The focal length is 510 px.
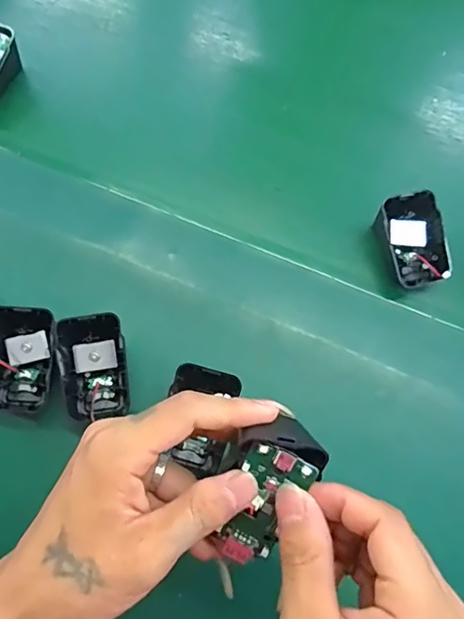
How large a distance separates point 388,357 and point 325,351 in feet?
0.157

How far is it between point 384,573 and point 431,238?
0.264 meters

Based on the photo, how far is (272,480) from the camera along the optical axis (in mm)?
240

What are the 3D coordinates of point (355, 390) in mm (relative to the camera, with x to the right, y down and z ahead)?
(88, 58, 369)

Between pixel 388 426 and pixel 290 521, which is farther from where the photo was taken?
pixel 388 426

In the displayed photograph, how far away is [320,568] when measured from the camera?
0.217 metres

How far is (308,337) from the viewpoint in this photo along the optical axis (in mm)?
379

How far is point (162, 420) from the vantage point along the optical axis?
22.4 cm

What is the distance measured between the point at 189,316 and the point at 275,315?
0.063 m

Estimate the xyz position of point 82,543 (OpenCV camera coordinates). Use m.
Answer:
(-0.062, 0.097, 0.213)

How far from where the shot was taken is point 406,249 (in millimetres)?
403

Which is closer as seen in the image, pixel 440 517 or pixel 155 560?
pixel 155 560

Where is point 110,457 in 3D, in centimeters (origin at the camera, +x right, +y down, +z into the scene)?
(-5.2, 6.3, 21.9)

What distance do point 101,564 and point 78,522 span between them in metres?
0.019

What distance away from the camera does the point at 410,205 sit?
0.391 meters

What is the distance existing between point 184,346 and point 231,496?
150 millimetres

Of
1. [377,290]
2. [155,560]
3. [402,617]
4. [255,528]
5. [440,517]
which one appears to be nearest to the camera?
[402,617]

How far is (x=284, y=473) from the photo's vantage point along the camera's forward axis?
0.778 ft

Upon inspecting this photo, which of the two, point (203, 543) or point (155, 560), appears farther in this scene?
point (203, 543)

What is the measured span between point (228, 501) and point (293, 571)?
0.038 metres

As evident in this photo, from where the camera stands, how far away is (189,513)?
22.4cm

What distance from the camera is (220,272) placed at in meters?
0.387

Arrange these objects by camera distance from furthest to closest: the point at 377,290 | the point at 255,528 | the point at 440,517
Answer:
the point at 377,290 > the point at 440,517 > the point at 255,528
